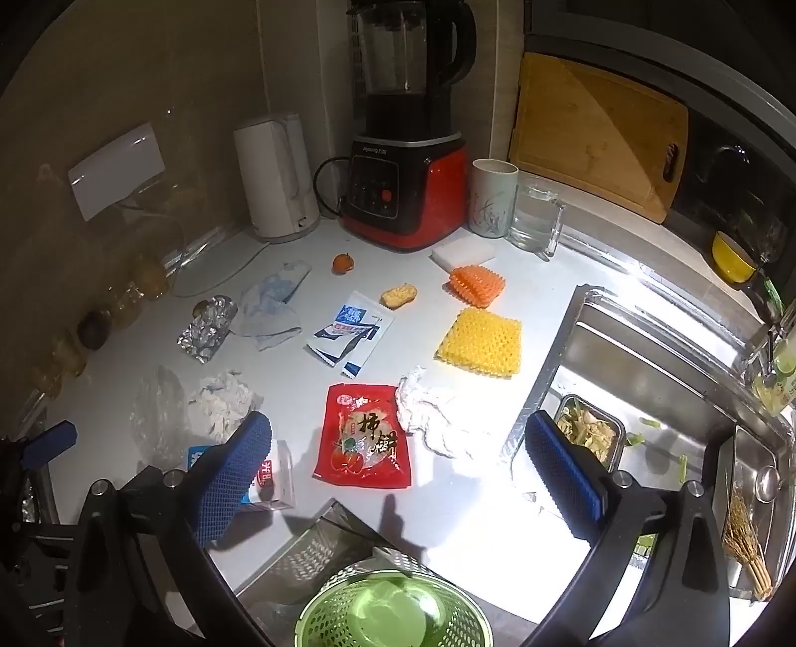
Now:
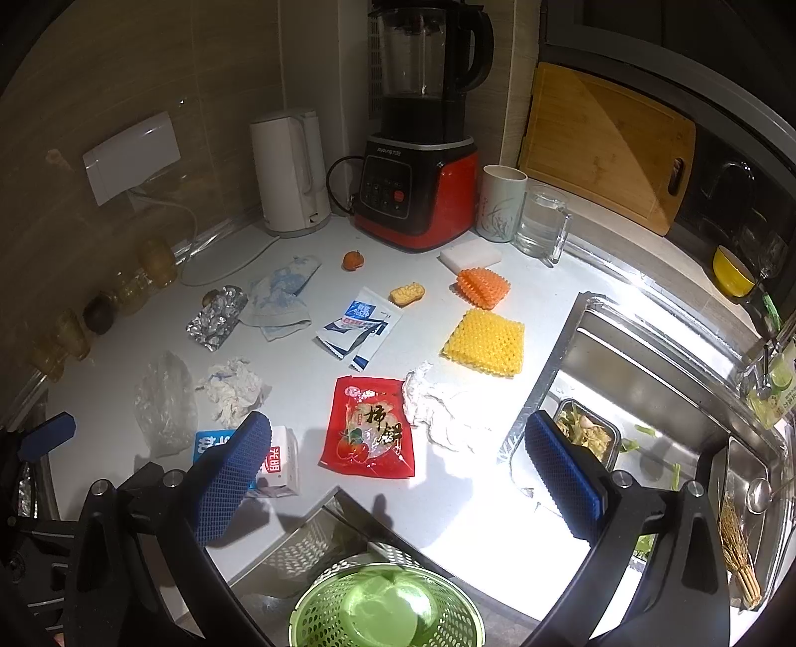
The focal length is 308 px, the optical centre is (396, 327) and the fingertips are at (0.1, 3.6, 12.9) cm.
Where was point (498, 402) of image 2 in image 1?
[496, 404]
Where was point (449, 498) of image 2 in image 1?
[448, 507]
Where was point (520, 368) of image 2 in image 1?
[518, 367]
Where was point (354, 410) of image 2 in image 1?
[348, 419]
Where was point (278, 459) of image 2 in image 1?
[270, 474]
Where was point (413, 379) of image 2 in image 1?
[406, 385]
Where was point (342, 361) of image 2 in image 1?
[333, 369]
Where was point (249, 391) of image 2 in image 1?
[240, 404]
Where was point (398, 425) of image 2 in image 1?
[392, 433]
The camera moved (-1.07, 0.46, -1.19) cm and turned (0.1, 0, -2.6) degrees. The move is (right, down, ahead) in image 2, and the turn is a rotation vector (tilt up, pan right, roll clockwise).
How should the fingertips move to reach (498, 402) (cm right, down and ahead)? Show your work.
Match in image 1: (496, 404)
Lens distortion: small
Without the rotation = (496, 404) rotated by (-0.1, 0, 2.6) degrees = (492, 409)
Disparity in y = 409 − 402 = 7 px, too small to triangulate
Depth ≈ 33.8 cm
Right of the camera ≈ 11.9 cm
Down from the camera ≈ 8.7 cm
From the fingertips = (right, down, depth) − fingertips = (11.9, 8.7, 33.8) − (0.1, 3.6, 12.9) = (11.8, 5.1, 20.9) cm
Between the fingers? no
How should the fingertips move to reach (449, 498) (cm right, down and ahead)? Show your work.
Match in image 1: (448, 507)
Lens distortion: too large to triangulate
Depth ≈ 26.4 cm
Right of the camera ≈ 5.2 cm
Down from the camera ≈ 16.8 cm
From the fingertips = (right, down, depth) − fingertips = (5.2, 16.8, 26.4) − (0.1, 3.6, 12.9) = (5.1, 13.2, 13.5) cm
Between the fingers? no
